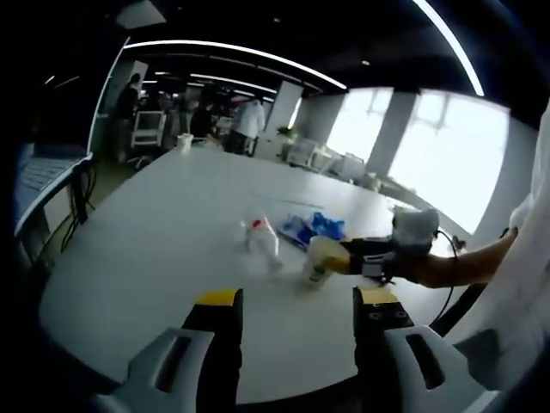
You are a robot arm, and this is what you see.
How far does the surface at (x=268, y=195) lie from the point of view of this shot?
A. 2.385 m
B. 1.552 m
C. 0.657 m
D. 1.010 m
C. 0.657 m
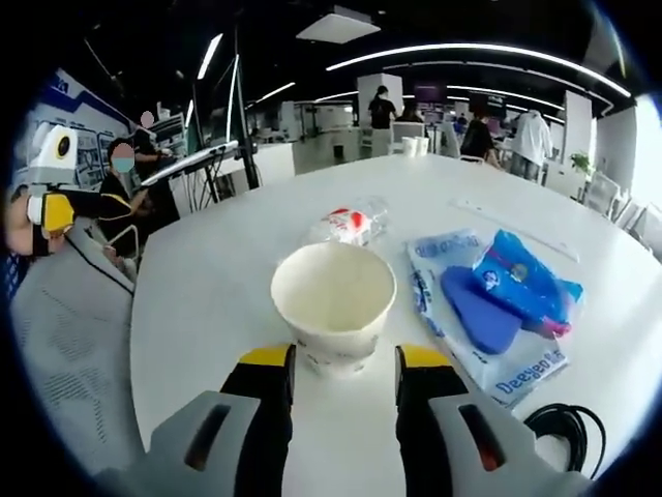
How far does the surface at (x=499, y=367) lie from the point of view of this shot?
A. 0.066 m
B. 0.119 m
B. 0.119 m
